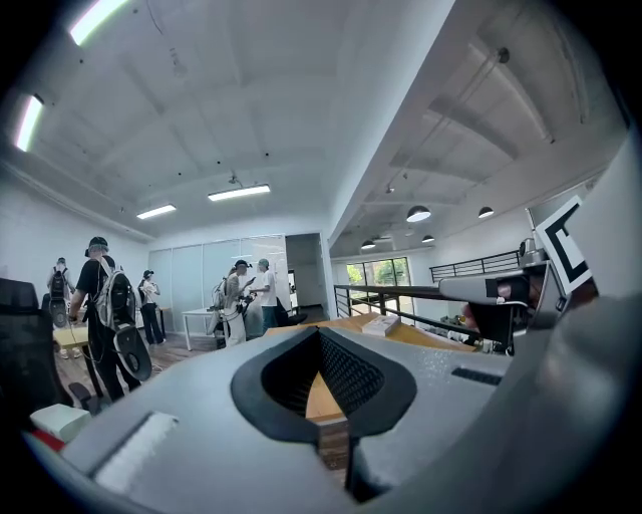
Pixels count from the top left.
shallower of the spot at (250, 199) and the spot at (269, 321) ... spot at (269, 321)
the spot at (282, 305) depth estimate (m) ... 3.17
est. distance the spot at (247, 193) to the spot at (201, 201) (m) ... 1.98
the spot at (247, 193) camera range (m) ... 2.50
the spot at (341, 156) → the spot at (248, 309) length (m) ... 3.51
